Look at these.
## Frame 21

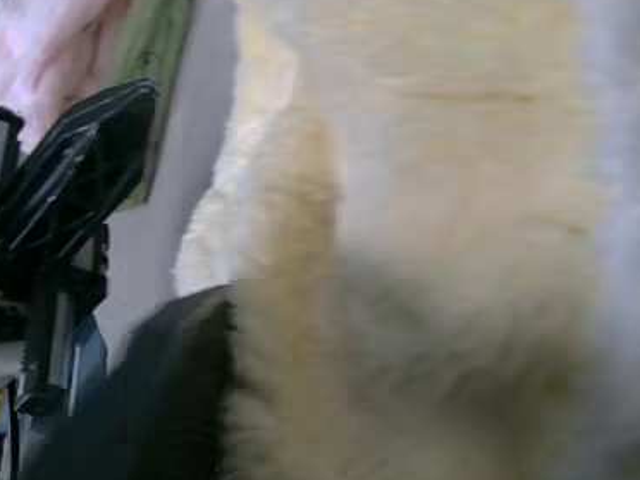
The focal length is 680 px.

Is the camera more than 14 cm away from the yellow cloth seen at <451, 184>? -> No.
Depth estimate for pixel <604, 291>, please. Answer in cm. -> Approx. 6.0 cm.
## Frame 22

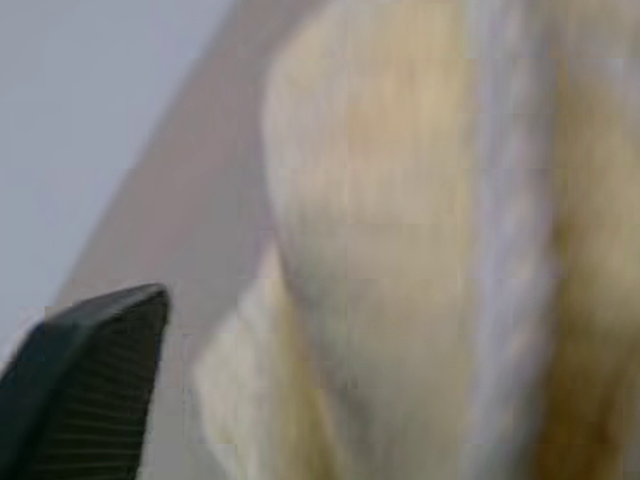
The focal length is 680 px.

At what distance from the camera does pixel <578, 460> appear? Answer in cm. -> Approx. 6.5 cm.
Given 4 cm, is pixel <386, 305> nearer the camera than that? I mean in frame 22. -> No.
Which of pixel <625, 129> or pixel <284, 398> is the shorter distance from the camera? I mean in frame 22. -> Pixel <625, 129>.
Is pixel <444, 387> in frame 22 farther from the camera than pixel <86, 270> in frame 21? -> No.
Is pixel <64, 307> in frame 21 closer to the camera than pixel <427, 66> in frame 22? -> No.
